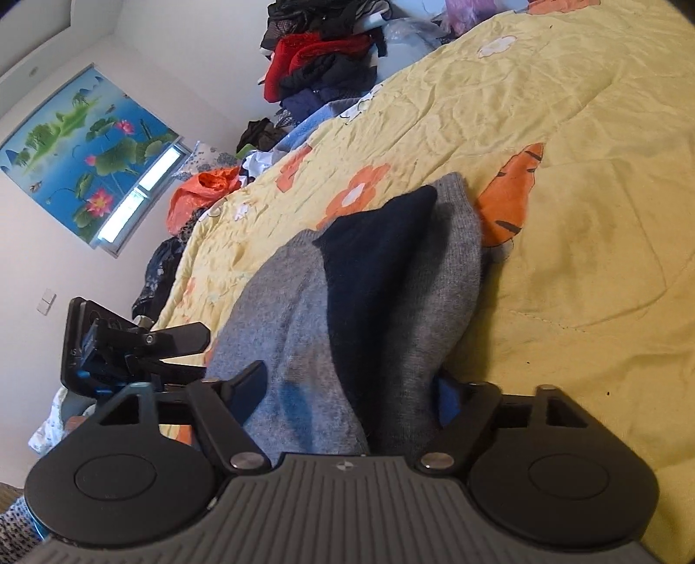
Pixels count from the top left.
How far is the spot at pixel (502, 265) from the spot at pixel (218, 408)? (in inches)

Roughly 5.5 inches.

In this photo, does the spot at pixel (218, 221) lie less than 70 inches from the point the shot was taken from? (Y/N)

Y.

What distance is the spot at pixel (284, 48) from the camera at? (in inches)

Roughly 51.4 inches.

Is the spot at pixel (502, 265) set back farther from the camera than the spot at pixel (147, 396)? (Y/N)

Y.

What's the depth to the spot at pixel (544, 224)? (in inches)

Roughly 5.5 inches.

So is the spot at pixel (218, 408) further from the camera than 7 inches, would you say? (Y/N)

N.

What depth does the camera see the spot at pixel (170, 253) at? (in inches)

Roughly 43.4 inches.

